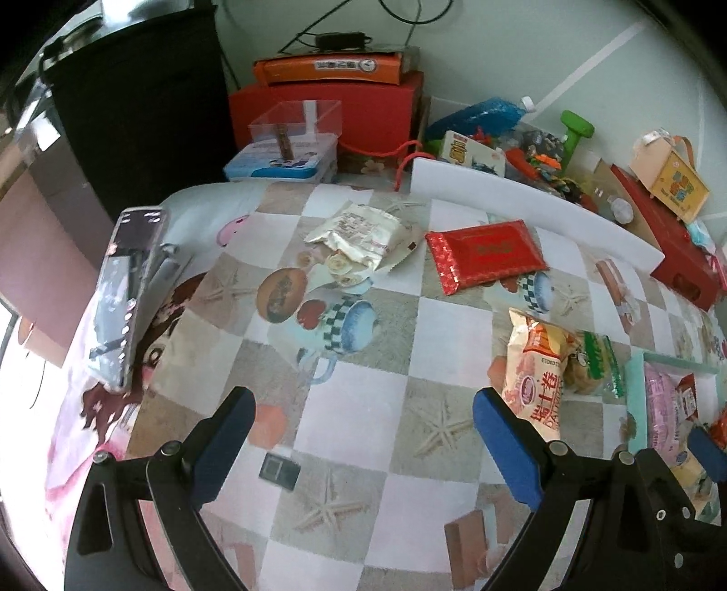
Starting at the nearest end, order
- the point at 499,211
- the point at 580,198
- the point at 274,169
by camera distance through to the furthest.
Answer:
the point at 499,211 < the point at 274,169 < the point at 580,198

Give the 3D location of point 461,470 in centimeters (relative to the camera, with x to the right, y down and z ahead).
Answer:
(6.3, 10.1, 15.0)

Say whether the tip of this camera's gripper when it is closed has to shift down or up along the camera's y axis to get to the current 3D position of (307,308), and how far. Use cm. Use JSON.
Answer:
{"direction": "up", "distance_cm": 3.8}

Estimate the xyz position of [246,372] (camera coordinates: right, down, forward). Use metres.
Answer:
(-0.082, 0.042, 0.183)

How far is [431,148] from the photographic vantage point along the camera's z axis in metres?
0.36

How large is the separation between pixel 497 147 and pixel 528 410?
1.391ft

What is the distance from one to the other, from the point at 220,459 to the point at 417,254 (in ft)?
0.69

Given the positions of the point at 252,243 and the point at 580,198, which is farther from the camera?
the point at 580,198

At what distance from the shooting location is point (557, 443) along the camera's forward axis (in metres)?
0.07

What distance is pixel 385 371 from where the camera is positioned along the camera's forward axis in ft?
0.60

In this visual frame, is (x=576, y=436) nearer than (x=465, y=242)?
Yes

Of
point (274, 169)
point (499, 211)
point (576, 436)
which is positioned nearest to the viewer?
point (576, 436)

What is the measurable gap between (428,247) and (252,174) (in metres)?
0.25

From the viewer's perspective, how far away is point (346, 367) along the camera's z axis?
0.608 feet

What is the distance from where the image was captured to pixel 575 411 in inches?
6.50

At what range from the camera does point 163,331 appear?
0.638ft

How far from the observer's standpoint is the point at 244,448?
156 millimetres

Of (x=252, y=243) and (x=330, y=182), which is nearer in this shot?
(x=252, y=243)

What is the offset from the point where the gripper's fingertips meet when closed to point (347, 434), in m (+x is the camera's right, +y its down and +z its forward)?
(-0.009, 0.041, 0.032)

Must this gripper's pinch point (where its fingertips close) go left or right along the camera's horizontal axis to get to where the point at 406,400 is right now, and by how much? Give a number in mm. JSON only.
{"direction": "right", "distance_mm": 29}

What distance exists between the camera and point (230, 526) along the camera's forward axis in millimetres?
127

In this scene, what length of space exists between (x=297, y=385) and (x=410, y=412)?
0.249 ft

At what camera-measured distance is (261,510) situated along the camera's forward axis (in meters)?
0.14

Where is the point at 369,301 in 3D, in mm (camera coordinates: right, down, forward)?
(5, -8, 212)

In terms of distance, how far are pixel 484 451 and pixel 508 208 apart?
0.25 m

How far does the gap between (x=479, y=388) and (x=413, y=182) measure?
0.23 meters

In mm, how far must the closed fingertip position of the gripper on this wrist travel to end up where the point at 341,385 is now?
52
